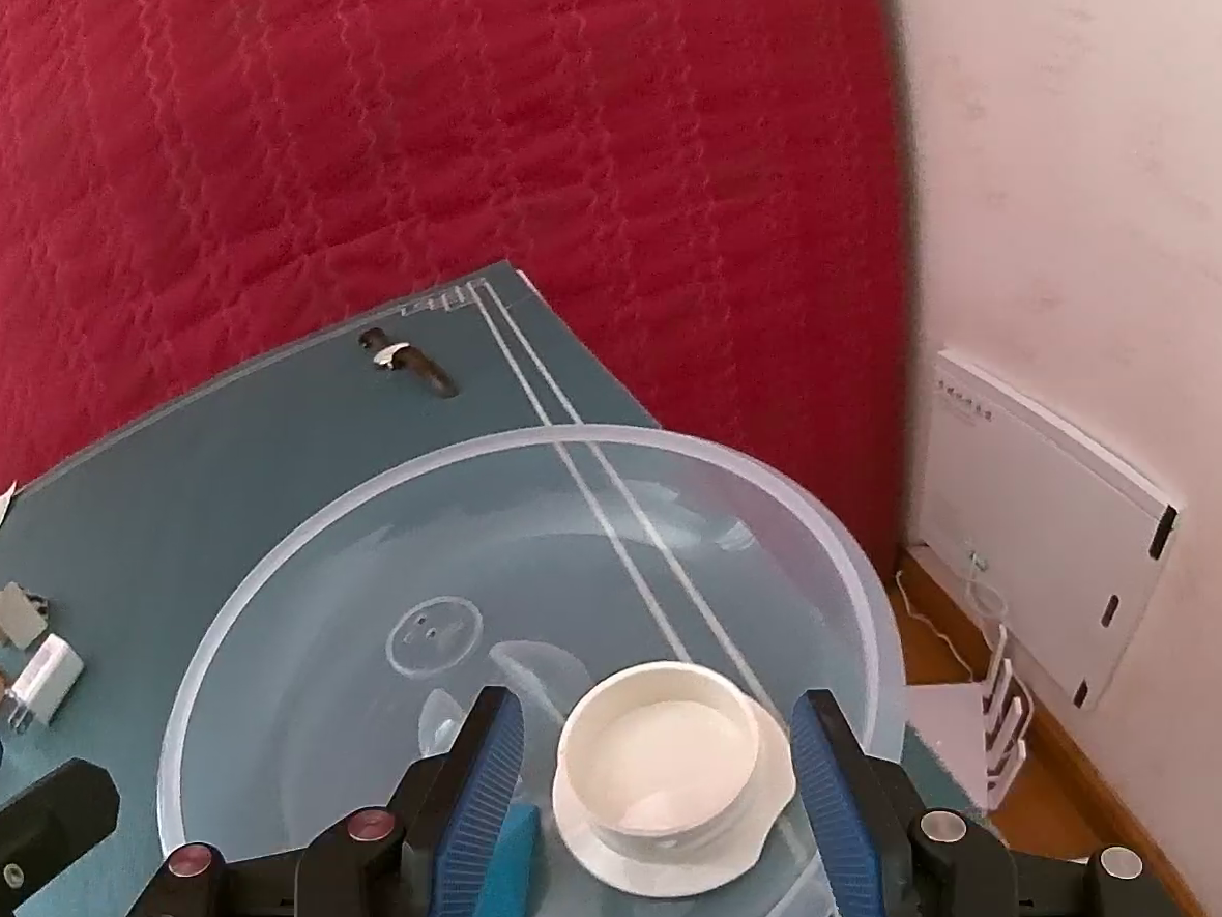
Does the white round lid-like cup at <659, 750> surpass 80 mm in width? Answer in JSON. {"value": false}
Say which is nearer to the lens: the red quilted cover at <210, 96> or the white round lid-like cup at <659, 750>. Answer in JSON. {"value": "white round lid-like cup"}
